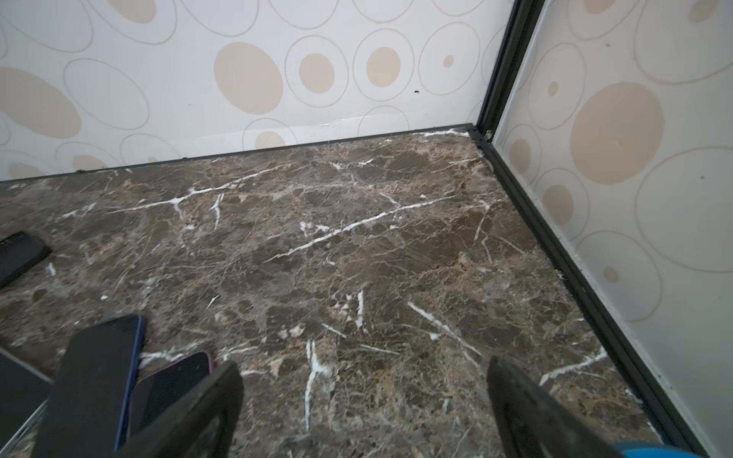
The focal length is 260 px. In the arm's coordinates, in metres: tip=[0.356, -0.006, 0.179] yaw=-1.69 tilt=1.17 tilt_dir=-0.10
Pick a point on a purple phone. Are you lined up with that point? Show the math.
Purple phone: pixel (164, 387)
Spot straight below the gripper: (374, 421)
Error right in the picture ≈ -0.197 m
Error up in the picture ≈ 0.027 m
Picture right, in the arm's axes = (cos(yaw), sin(yaw)) = (cos(-1.69), sin(-1.69)) = (-0.119, -0.993)
Picture up, in the arm's axes = (-sin(yaw), cos(yaw)) = (0.993, -0.119)
Move = error right · picture right + error up · picture up = -0.197 · (-0.119, -0.993) + 0.027 · (0.993, -0.119) = (0.050, 0.192) m
Target = tip + move = (0.356, -0.006) + (0.050, 0.192) = (0.406, 0.186) m
Distance to move = √(0.050² + 0.192²) = 0.198 m
Lined up (within 0.02 m)? 0.198 ≥ 0.02, so no
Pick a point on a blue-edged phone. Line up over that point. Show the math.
Blue-edged phone: pixel (85, 422)
Spot straight below the gripper: (374, 421)
Error right in the picture ≈ -0.258 m
Error up in the picture ≈ 0.003 m
Picture right, in the arm's axes = (cos(yaw), sin(yaw)) = (cos(-1.69), sin(-1.69)) = (-0.119, -0.993)
Picture up, in the arm's axes = (-sin(yaw), cos(yaw)) = (0.993, -0.119)
Move = error right · picture right + error up · picture up = -0.258 · (-0.119, -0.993) + 0.003 · (0.993, -0.119) = (0.034, 0.256) m
Target = tip + move = (0.356, -0.006) + (0.034, 0.256) = (0.390, 0.250) m
Distance to move = √(0.034² + 0.256²) = 0.258 m
Lined up already (within 0.02 m)? 0.258 ≥ 0.02, so no
